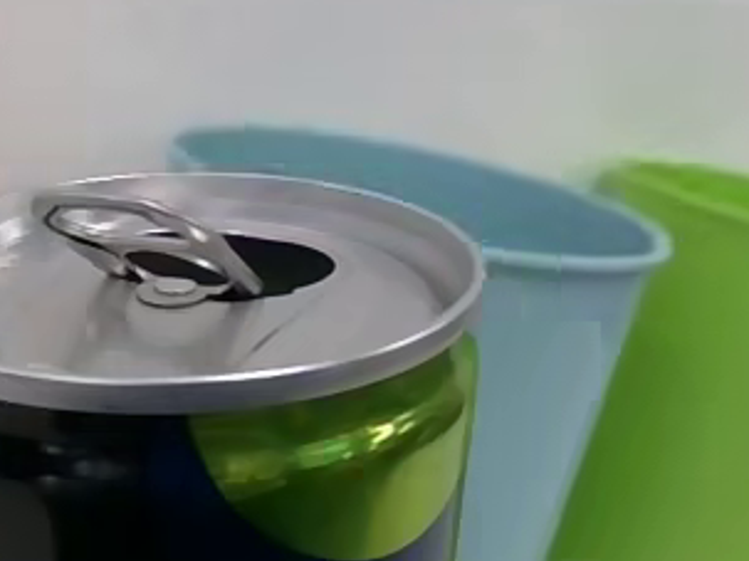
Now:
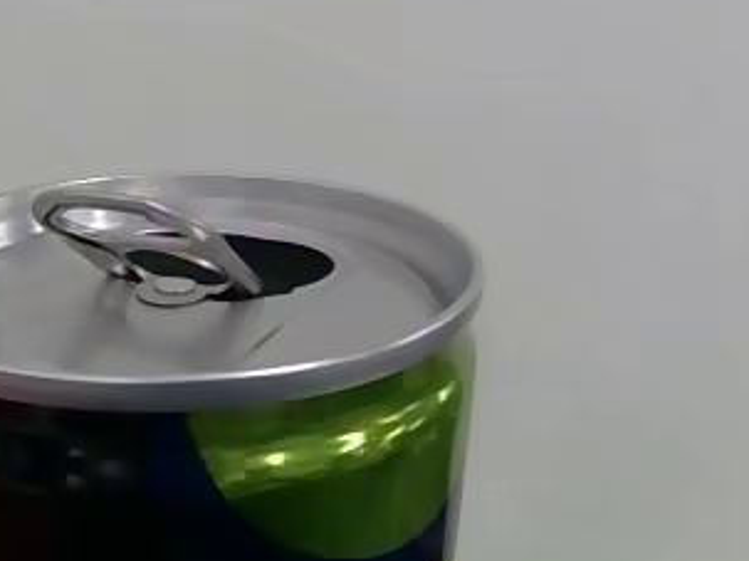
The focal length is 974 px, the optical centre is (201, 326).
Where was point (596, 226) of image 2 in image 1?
out of view
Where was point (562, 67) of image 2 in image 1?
out of view
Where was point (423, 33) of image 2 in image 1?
out of view
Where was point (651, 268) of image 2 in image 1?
out of view
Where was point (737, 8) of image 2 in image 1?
out of view
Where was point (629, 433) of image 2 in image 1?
out of view
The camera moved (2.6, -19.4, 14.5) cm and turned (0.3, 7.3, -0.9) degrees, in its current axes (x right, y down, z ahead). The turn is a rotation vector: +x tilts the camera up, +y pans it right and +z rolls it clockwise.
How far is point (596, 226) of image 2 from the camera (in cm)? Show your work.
Same point in image 1: out of view, so can't triangulate
Depth by eye ≈ 29.2 cm
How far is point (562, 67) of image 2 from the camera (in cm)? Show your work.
Same point in image 1: out of view, so can't triangulate
Depth by eye ≈ 26.1 cm
